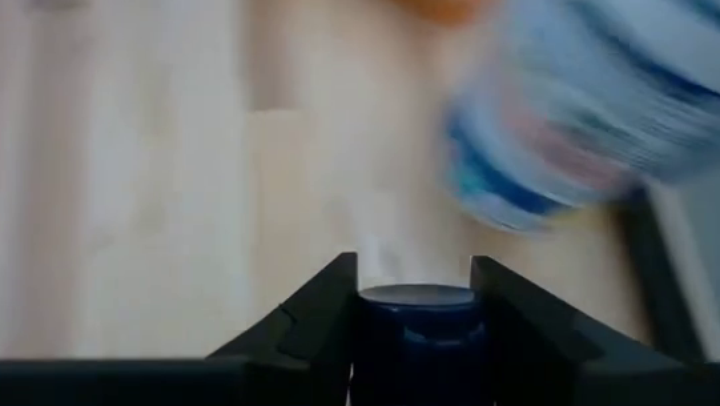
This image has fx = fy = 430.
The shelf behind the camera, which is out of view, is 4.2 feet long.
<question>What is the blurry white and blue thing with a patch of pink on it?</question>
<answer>It looks like a container with a printed label, but it's too blurry to say exactly what it is.</answer>
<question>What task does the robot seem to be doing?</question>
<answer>Picking up or moving an object</answer>
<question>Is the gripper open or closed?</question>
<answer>The gripper is closed around a dark object.</answer>
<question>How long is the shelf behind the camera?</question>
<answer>The shelf behind the camera is 4.2 feet long.</answer>
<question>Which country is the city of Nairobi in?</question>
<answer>Kenya</answer>
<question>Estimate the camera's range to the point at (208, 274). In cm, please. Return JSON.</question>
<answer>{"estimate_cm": 24.6}</answer>
